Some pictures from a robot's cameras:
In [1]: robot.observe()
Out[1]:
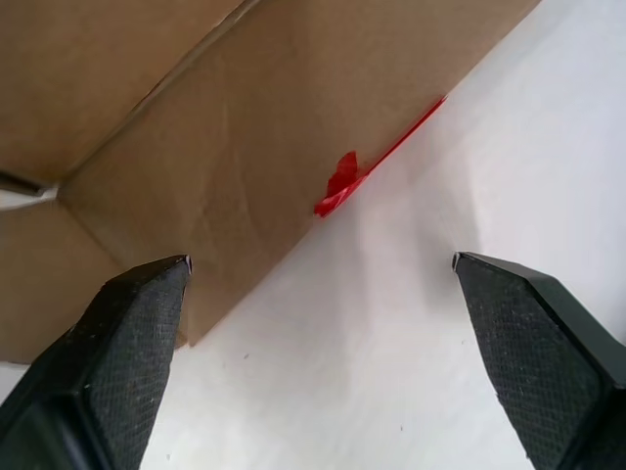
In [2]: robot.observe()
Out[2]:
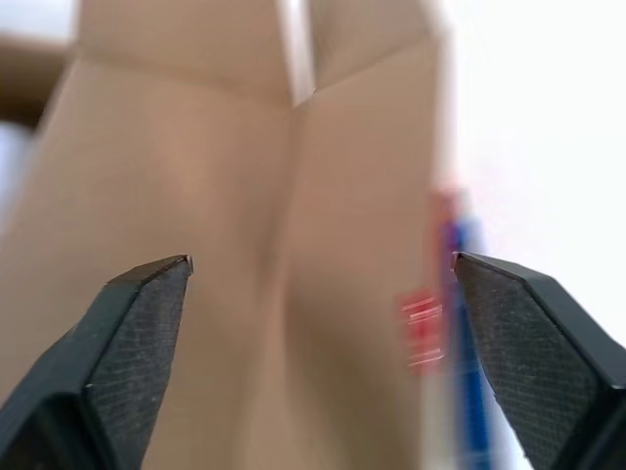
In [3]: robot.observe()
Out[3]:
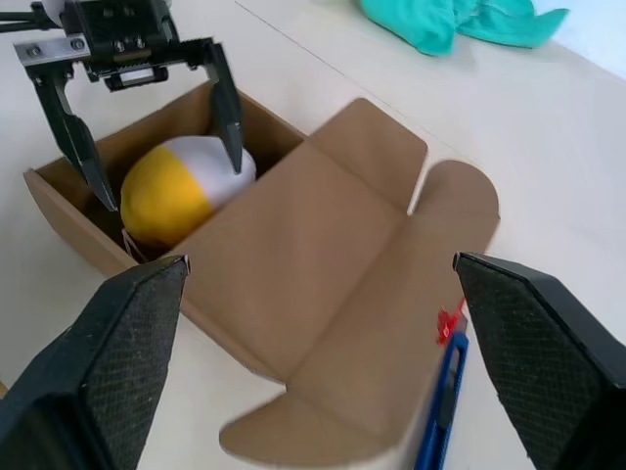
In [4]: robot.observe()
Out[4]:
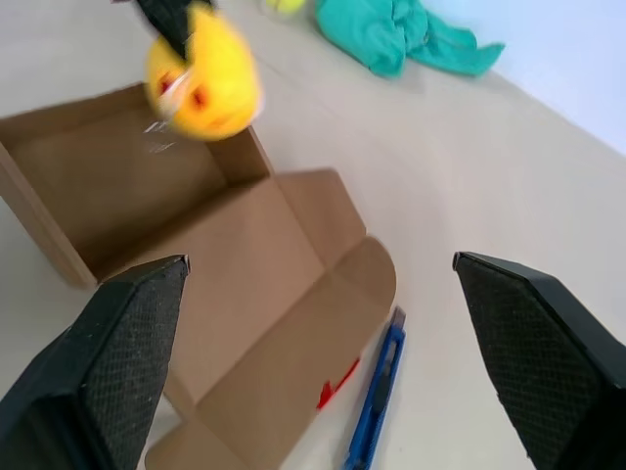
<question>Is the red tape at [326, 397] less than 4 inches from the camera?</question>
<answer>No</answer>
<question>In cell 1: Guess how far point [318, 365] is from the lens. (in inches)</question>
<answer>I'd say 4.4 inches.</answer>
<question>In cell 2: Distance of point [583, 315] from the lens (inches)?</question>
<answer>It's 2.5 inches away.</answer>
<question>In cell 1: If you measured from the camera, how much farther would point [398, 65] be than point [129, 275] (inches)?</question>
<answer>About 1.0 inches.</answer>
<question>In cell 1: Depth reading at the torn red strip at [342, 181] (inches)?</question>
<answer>It's about 4.3 inches away.</answer>
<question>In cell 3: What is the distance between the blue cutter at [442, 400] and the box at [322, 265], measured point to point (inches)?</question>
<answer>My estimate is 4.3 inches.</answer>
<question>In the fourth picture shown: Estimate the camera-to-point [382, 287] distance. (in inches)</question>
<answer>Estimated at 11.8 inches.</answer>
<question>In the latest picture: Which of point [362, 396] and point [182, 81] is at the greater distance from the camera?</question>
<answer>It's point [362, 396].</answer>
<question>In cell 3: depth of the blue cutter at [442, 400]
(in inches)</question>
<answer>Around 9.0 inches.</answer>
